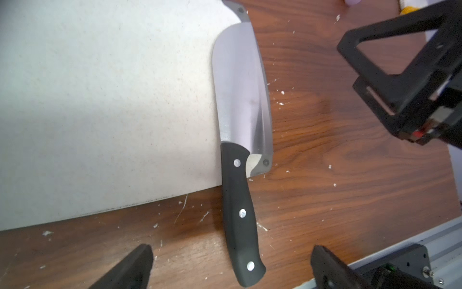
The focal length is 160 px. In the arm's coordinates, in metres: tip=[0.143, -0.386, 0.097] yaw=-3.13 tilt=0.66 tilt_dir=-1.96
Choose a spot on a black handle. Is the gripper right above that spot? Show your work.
Black handle: at (239, 221)
Where the gripper would land: (208, 214)
Gap right in the image ≈ 0.026 m
Gap up in the image ≈ -0.002 m
Image right, in the arm's axes = (cos(yaw), sin(yaw)) = (cos(-3.13), sin(-3.13)) = (-1.000, -0.012)
Image up, in the arm's axes = (-sin(yaw), cos(yaw)) = (0.012, -1.000)
Move = gap right × image right + gap up × image up = 0.026 × (-1.000, -0.012) + (-0.002) × (0.012, -1.000) = (-0.026, 0.002) m
Goal = tip + move = (0.143, -0.386) + (-0.026, 0.002) = (0.117, -0.384) m
Distance to move = √((-0.026)² + 0.002²) = 0.026 m
Lined up (within 0.02 m)? 0.026 ≥ 0.02, so no
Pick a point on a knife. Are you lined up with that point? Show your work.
Knife: at (239, 78)
Where the gripper would land: (208, 214)
Gap right in the image ≈ 0.034 m
Gap up in the image ≈ 0.147 m
Image right, in the arm's axes = (cos(yaw), sin(yaw)) = (cos(-3.13), sin(-3.13)) = (-1.000, -0.012)
Image up, in the arm's axes = (-sin(yaw), cos(yaw)) = (0.012, -1.000)
Move = gap right × image right + gap up × image up = 0.034 × (-1.000, -0.012) + 0.147 × (0.012, -1.000) = (-0.032, -0.147) m
Goal = tip + move = (0.143, -0.386) + (-0.032, -0.147) = (0.111, -0.533) m
Distance to move = √((-0.032)² + (-0.147)²) = 0.150 m
Lined up (within 0.02 m)? 0.150 ≥ 0.02, so no
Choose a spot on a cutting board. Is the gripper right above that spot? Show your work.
Cutting board: at (109, 136)
Where the gripper would land: (208, 214)
Gap right in the image ≈ -0.096 m
Gap up in the image ≈ 0.074 m
Image right, in the arm's axes = (cos(yaw), sin(yaw)) = (cos(-3.13), sin(-3.13)) = (-1.000, -0.012)
Image up, in the arm's axes = (-sin(yaw), cos(yaw)) = (0.012, -1.000)
Move = gap right × image right + gap up × image up = -0.096 × (-1.000, -0.012) + 0.074 × (0.012, -1.000) = (0.097, -0.073) m
Goal = tip + move = (0.143, -0.386) + (0.097, -0.073) = (0.240, -0.459) m
Distance to move = √(0.097² + (-0.073)²) = 0.121 m
Lined up (within 0.02 m)? 0.121 ≥ 0.02, so no
